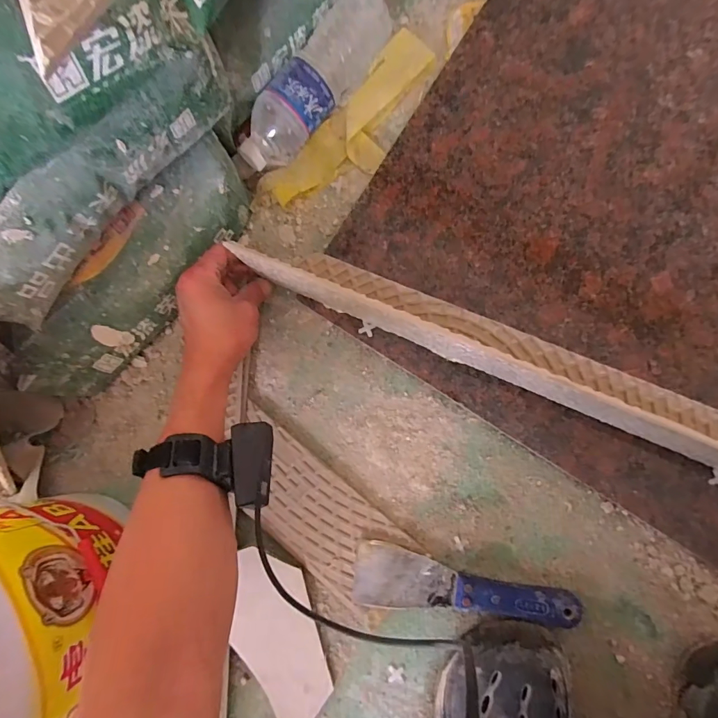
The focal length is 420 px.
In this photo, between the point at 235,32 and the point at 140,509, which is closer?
the point at 140,509

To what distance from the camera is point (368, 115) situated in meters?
0.494

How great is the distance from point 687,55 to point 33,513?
31.44 inches

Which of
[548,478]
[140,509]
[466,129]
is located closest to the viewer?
[140,509]

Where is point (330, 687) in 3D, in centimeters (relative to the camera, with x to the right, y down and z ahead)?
(-3.0, 34.5, 43.0)

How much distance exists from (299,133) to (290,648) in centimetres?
54.9

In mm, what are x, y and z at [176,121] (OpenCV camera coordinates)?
(-158, -204, 374)

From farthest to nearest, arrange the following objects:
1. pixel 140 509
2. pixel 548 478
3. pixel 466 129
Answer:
pixel 466 129
pixel 548 478
pixel 140 509

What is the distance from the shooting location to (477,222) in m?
0.456

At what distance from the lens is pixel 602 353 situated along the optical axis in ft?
1.390

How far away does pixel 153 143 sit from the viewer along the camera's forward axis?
1.210 feet

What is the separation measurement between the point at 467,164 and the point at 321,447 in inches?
13.68

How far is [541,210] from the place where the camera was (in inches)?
17.63

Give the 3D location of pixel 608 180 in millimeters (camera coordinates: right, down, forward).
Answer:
(257, -183, 443)

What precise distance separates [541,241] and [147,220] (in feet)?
1.328

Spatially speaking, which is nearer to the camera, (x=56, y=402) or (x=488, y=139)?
(x=488, y=139)

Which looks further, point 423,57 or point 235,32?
point 423,57

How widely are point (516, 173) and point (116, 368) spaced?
1.625ft

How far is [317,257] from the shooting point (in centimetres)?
47.0

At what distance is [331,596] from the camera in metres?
0.445

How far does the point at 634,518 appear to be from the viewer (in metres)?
0.408

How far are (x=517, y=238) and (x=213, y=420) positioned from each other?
1.166 ft

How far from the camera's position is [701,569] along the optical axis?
392 millimetres
